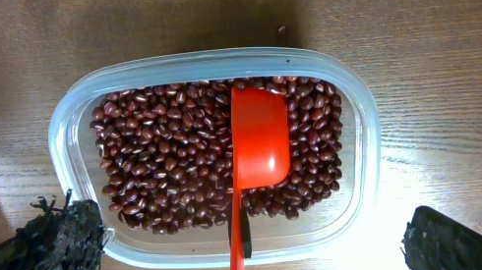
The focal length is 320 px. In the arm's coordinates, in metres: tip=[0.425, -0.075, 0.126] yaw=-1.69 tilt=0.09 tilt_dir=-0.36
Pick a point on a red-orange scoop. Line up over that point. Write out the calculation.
Red-orange scoop: at (258, 107)
Going straight down, the gripper lands at: (256, 128)
Error right in the picture ~ 0.001 m
Error up in the picture ~ 0.008 m
Picture right, in the arm's axes = (cos(yaw), sin(yaw)) = (cos(-1.69), sin(-1.69)) = (-0.119, -0.993)
Picture up, in the arm's axes = (-sin(yaw), cos(yaw)) = (0.993, -0.119)
Move = error right * picture right + error up * picture up = 0.001 * (-0.119, -0.993) + 0.008 * (0.993, -0.119) = (0.008, -0.002) m
Target = tip + move = (0.425, -0.075) + (0.008, -0.002) = (0.433, -0.077) m
Length of the move = sqrt(0.008**2 + (-0.002)**2) = 0.008 m
Lined up already (within 0.02 m)? 0.008 < 0.02, so yes
